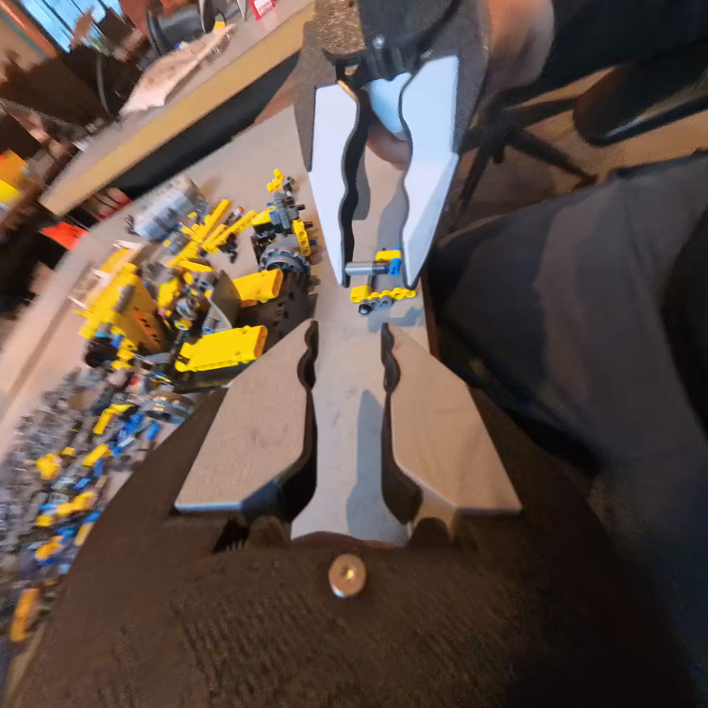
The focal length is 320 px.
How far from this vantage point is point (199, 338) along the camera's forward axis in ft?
0.738

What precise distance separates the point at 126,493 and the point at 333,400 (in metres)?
0.135

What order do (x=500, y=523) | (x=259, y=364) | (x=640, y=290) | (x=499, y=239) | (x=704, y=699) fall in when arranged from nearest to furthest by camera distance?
(x=500, y=523) < (x=259, y=364) < (x=704, y=699) < (x=640, y=290) < (x=499, y=239)

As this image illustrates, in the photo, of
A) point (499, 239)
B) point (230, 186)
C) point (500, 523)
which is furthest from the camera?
point (230, 186)

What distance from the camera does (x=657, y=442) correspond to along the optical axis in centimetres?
20.2

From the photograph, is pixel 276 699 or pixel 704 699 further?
pixel 704 699

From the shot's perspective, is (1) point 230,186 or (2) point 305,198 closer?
(2) point 305,198

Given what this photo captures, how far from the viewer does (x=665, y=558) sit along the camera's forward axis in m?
0.183

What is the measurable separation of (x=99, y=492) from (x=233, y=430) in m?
0.257

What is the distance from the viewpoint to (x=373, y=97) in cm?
17.7

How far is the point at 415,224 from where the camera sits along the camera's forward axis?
0.507ft

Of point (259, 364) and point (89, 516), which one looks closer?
point (259, 364)

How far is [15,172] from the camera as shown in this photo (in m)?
1.755

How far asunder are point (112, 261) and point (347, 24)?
1.782ft

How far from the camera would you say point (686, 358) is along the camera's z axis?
0.611ft

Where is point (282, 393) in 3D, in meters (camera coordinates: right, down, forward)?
(-0.021, 0.011, 0.091)

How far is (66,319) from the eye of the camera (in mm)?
494

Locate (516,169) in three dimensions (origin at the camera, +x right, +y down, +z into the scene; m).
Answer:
(0.593, -0.676, 1.158)

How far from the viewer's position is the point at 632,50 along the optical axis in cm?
23.0

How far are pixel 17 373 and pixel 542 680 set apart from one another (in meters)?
0.691

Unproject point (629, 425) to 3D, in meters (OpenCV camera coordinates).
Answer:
(0.185, 0.047, 0.214)

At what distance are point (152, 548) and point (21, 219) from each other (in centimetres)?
239.1

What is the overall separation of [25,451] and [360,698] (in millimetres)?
443
